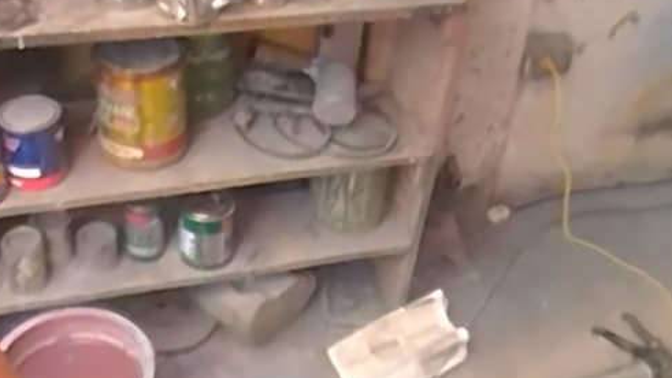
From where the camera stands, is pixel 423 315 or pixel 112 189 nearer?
pixel 112 189

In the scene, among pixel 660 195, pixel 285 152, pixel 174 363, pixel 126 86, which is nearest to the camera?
pixel 126 86

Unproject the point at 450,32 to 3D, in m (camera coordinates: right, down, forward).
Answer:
(0.190, -0.261, 1.401)

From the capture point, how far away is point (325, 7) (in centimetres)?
131.5

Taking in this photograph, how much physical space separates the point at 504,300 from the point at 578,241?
0.249m

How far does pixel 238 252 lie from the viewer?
1.590 m

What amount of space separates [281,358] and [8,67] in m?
0.751

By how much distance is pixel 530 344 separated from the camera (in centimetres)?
177.0

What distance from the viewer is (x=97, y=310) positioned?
1493 millimetres

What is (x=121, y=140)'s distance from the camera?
1.398m

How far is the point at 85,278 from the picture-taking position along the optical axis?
4.943 ft

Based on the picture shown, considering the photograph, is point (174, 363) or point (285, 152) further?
point (174, 363)

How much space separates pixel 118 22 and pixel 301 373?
2.539 ft

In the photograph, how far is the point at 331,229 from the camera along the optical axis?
1656 mm

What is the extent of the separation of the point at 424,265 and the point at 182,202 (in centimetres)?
62.1

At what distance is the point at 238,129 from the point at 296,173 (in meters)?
0.138

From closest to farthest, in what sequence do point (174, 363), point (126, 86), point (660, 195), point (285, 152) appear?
point (126, 86) < point (285, 152) < point (174, 363) < point (660, 195)

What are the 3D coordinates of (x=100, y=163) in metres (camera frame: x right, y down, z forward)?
(-0.400, -0.043, 1.420)

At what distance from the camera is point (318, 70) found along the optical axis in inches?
61.50

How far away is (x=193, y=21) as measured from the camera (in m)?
1.239

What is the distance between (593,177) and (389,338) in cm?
82.3

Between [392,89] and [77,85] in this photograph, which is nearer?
[77,85]

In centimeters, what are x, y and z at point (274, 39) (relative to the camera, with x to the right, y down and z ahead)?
(-12.4, -30.1, 167.9)
